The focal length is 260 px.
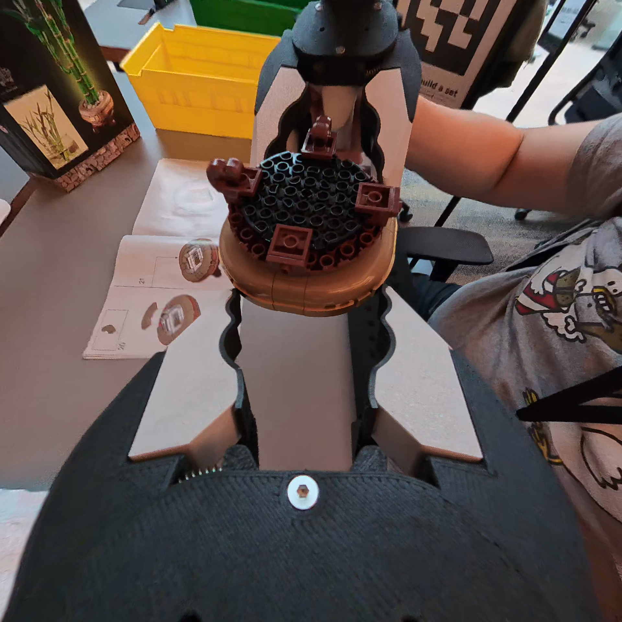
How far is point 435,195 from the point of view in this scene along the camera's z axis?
1.653 meters

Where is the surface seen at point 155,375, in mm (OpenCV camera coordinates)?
(-48, 20, 81)

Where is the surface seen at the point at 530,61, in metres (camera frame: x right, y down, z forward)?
(2.376, -2.698, 2.821)

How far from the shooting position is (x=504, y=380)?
1.036 feet

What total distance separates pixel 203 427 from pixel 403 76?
0.747 ft

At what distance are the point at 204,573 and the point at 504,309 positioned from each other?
0.434m

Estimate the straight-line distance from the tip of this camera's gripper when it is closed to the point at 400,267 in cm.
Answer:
27.7

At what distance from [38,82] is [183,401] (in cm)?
54.0

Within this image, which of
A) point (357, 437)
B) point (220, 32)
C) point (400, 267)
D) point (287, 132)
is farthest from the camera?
point (220, 32)

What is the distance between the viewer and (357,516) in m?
0.047

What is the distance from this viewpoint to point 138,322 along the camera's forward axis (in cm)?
33.1

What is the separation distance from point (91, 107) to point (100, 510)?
59.7cm

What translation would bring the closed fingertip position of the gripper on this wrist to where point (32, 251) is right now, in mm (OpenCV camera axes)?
(-391, -69, 214)

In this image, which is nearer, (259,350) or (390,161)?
(390,161)

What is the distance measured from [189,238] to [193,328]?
338 mm

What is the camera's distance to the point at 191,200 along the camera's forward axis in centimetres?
44.3

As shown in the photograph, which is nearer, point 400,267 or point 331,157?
point 331,157

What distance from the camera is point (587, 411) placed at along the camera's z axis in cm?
23.9

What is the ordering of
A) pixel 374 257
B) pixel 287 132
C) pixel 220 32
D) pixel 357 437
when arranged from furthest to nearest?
pixel 220 32 → pixel 357 437 → pixel 287 132 → pixel 374 257

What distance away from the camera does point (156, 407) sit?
71mm

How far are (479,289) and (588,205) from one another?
15.1cm

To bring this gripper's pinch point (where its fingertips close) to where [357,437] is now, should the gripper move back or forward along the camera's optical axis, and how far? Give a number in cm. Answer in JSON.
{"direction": "forward", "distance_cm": 14.0}

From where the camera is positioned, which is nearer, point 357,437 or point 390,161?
point 390,161

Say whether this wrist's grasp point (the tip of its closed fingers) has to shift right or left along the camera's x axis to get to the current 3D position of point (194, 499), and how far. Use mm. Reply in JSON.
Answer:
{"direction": "left", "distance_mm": 21}

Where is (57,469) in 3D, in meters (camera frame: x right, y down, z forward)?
(-0.246, 0.154, 0.253)

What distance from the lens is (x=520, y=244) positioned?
1497 mm

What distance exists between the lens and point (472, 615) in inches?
1.46
